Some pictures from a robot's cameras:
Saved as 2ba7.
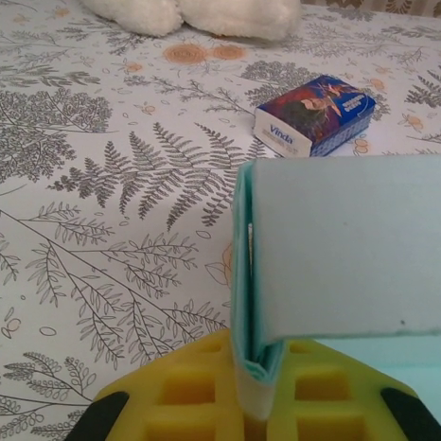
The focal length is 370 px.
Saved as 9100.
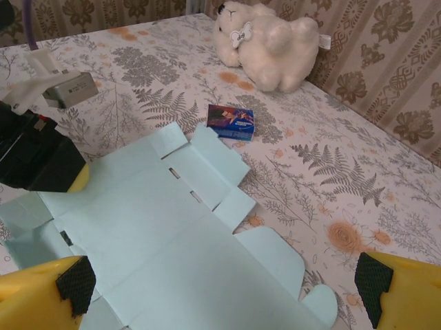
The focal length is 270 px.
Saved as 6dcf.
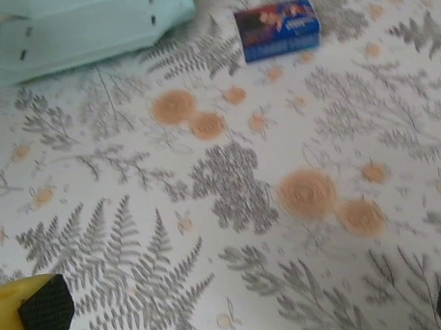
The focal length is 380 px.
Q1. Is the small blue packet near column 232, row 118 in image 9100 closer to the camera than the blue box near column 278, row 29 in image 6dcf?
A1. no

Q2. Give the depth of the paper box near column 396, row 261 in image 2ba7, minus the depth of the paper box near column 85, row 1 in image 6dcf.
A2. -398 mm

